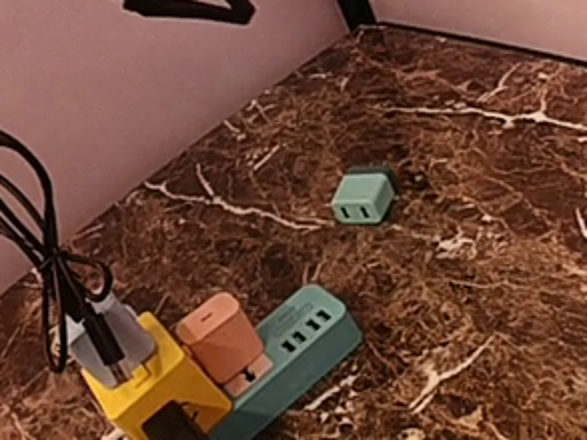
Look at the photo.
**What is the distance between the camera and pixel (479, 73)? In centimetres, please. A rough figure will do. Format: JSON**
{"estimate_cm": 66}

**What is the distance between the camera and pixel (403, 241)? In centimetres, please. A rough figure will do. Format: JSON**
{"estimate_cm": 52}

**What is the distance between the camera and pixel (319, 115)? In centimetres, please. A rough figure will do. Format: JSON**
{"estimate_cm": 73}

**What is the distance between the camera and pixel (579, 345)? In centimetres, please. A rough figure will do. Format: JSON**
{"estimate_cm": 38}

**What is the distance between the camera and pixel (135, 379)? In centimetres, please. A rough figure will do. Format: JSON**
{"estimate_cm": 38}

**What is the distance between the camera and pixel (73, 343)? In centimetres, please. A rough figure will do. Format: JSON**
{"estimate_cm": 36}

